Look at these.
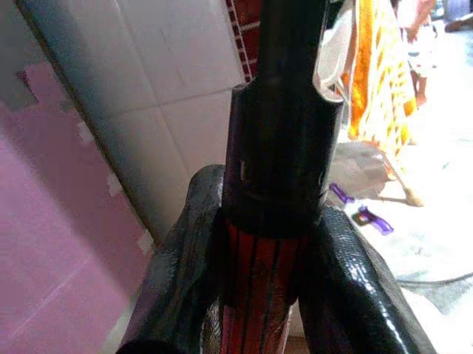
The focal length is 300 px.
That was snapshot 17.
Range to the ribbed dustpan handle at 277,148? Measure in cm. 5.7 centimetres
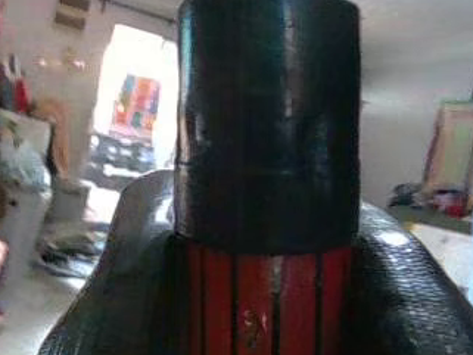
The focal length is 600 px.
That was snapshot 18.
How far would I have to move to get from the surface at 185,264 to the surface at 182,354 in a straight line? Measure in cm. 1.1 centimetres
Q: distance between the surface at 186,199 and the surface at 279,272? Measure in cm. 1.3 centimetres
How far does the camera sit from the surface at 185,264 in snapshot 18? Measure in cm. 6.9 centimetres
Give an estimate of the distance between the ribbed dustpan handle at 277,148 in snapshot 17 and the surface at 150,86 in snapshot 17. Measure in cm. 55.6 centimetres
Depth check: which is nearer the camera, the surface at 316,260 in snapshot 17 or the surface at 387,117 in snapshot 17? The surface at 316,260 in snapshot 17
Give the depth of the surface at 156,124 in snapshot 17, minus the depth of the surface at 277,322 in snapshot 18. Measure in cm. 53.8 centimetres
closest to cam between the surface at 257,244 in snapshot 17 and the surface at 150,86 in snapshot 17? The surface at 257,244 in snapshot 17
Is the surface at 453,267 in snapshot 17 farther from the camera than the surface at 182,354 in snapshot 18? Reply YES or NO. YES
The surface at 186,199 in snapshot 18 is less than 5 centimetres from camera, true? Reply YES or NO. NO
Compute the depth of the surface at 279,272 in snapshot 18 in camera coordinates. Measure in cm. 6.5 centimetres
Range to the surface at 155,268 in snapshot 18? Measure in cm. 6.6 centimetres
